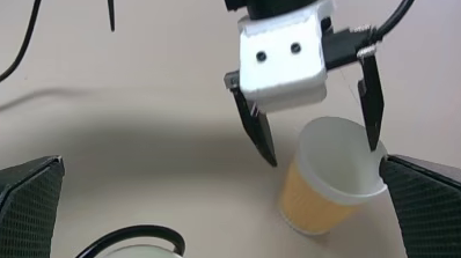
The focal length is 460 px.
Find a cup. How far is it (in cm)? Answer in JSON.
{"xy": [322, 203], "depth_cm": 33.8}
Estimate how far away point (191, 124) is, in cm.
43.7
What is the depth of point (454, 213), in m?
0.077
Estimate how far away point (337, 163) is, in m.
0.359
